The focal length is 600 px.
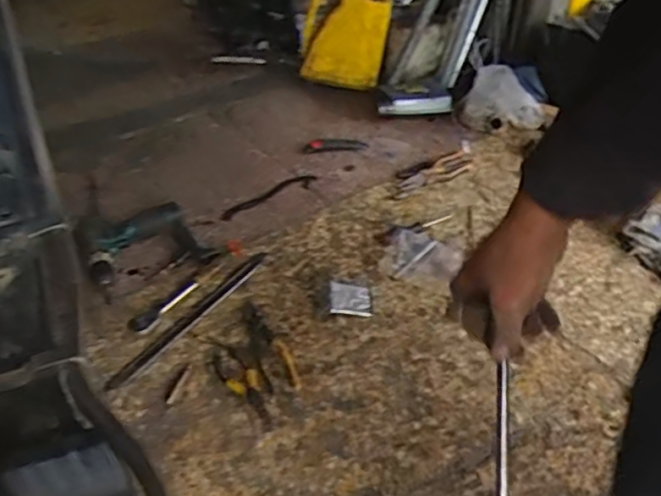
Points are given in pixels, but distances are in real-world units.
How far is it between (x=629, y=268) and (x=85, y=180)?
1.214 metres

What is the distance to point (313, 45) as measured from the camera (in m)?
1.823

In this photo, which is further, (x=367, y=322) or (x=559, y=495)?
(x=367, y=322)

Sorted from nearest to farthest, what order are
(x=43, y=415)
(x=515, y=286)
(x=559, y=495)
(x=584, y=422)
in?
(x=515, y=286), (x=43, y=415), (x=559, y=495), (x=584, y=422)

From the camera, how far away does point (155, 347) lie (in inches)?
40.38

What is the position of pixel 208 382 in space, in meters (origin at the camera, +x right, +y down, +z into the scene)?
(-0.195, 0.214, 0.962)

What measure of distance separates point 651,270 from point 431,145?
0.620 metres

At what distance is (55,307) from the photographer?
1.045 meters

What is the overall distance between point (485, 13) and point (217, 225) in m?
1.147

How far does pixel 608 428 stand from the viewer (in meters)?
0.925

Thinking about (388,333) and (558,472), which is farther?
(388,333)

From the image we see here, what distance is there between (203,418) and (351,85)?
47.44 inches

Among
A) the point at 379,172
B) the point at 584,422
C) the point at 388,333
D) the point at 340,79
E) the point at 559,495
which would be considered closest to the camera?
the point at 559,495

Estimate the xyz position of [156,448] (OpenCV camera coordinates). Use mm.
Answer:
(-257, 295, 886)

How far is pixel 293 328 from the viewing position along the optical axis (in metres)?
1.065

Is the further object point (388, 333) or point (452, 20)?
point (452, 20)

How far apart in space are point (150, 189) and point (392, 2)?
926 millimetres

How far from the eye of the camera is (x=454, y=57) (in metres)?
1.867

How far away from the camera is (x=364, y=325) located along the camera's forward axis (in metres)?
1.077

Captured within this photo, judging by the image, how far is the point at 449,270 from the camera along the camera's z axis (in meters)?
1.213

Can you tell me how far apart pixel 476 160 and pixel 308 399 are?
844 mm

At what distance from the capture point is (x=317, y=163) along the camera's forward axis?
151.1cm

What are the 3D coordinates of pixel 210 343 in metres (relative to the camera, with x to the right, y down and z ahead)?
(-0.207, 0.164, 1.036)
